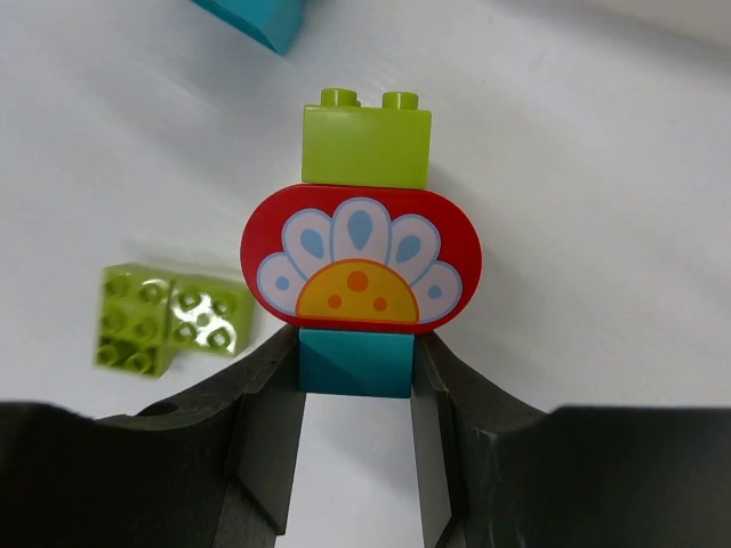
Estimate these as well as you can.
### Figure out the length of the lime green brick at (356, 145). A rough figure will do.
0.03 m

